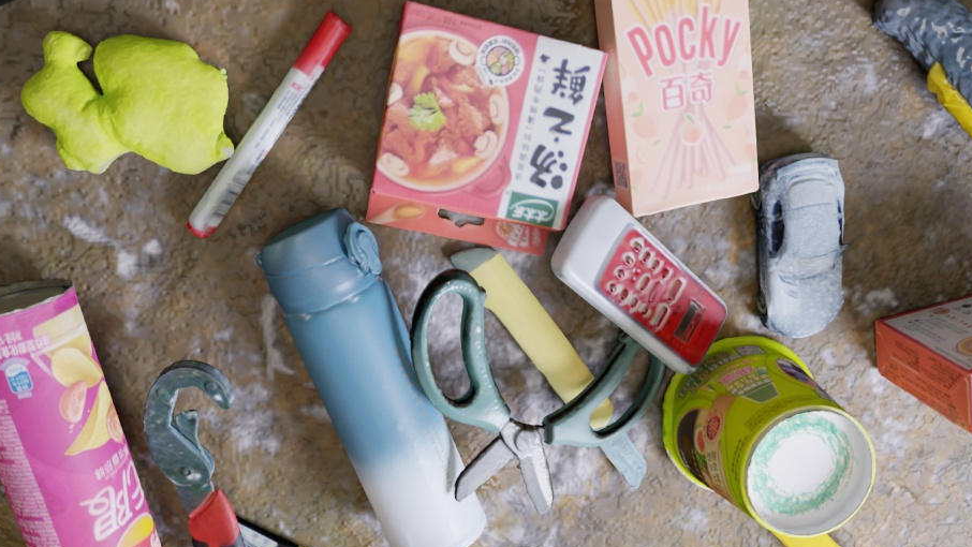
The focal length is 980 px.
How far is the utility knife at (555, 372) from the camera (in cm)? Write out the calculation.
Edges: (466, 248), (645, 473)
Real size across the line of sight: about 18.5 cm
Apparent size = sqrt((645 - 466)^2 + (473 - 248)^2) = 288 px
Depth = focal length * real size / apparent size = 980 * 18.5 / 288 = 63.0 cm
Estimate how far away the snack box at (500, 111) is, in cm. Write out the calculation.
Edges: (509, 26), (465, 241)
Real size across the line of sight: about 12.4 cm
Apparent size = sqrt((509 - 465)^2 + (241 - 26)^2) = 219 px
Depth = focal length * real size / apparent size = 980 * 12.4 / 219 = 55.5 cm
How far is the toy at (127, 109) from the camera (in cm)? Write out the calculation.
Edges: (21, 99), (226, 110)
Real size across the line of sight: about 10.9 cm
Apparent size = sqrt((226 - 21)^2 + (110 - 99)^2) = 205 px
Depth = focal length * real size / apparent size = 980 * 10.9 / 205 = 52.1 cm
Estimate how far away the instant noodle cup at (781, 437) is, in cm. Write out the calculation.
Edges: (696, 369), (843, 525)
Real size across the line of sight: about 13.3 cm
Apparent size = sqrt((843 - 696)^2 + (525 - 369)^2) = 214 px
Depth = focal length * real size / apparent size = 980 * 13.3 / 214 = 60.9 cm
